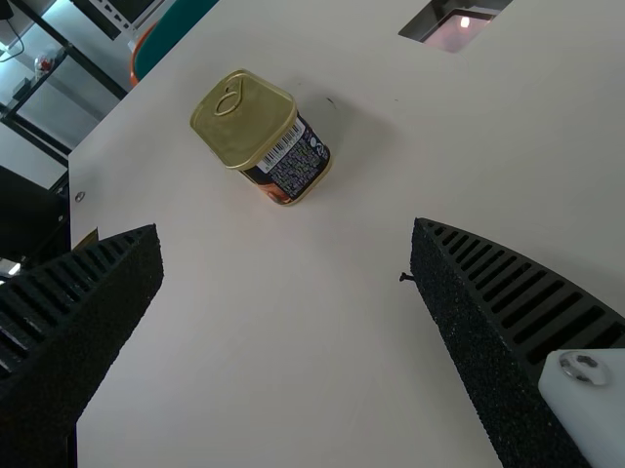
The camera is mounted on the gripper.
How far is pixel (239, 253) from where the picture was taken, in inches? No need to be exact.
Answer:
10 in.
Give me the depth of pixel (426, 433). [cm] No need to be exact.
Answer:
15 cm.
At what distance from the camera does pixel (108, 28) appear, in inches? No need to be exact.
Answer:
44 in.
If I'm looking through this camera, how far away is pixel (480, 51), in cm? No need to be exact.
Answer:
23 cm.
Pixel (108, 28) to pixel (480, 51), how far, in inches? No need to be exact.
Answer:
49 in.
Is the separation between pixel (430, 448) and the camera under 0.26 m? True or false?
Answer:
True.
